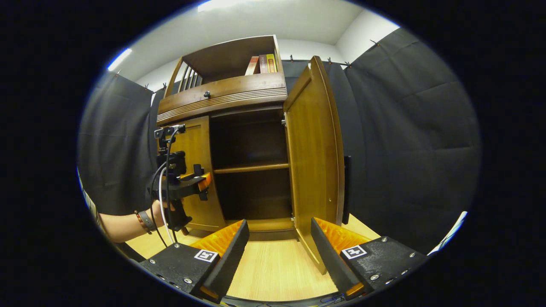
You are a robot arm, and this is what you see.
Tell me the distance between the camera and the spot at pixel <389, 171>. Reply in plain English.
77.6 centimetres.
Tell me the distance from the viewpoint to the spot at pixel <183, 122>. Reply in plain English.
Estimated at 43.2 centimetres.
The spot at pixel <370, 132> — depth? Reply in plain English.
It's 91.2 centimetres away.
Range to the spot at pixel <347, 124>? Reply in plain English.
Maybe 95.0 centimetres.
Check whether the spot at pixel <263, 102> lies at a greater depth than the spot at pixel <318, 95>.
yes
